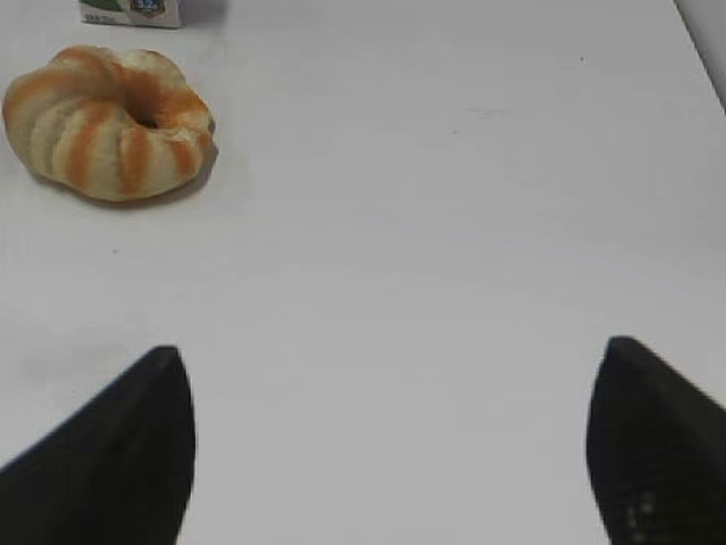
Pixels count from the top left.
Operator: i need the depth for the point at (x=108, y=121)
Robot: 15.7 inches.
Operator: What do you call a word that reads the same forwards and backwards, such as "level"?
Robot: It is called a palindrome.
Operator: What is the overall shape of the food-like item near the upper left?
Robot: A ridged, twisted ring
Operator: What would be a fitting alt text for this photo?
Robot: A ridged, golden-brown and cream bread-like item sits on a pale tabletop, with dark gripper fingers in the foreground.
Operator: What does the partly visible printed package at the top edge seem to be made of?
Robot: It seems to be made of cardboard or carton paper.
